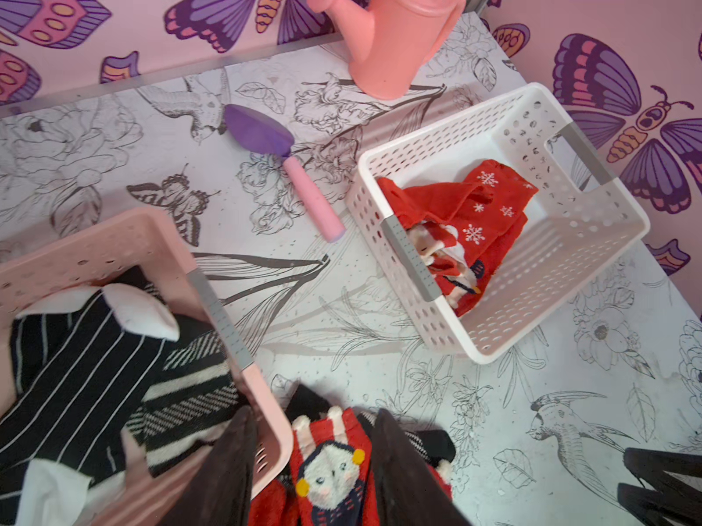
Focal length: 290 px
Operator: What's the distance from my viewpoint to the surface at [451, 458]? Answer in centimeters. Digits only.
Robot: 29.8
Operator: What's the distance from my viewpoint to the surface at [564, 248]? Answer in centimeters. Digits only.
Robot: 44.1
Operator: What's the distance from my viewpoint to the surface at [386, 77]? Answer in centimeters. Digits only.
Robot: 40.0
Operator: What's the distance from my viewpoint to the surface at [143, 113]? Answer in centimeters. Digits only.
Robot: 31.6
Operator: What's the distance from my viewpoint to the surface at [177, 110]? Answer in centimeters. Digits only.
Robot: 33.0
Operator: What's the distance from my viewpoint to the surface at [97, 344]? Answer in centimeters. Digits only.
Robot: 21.8
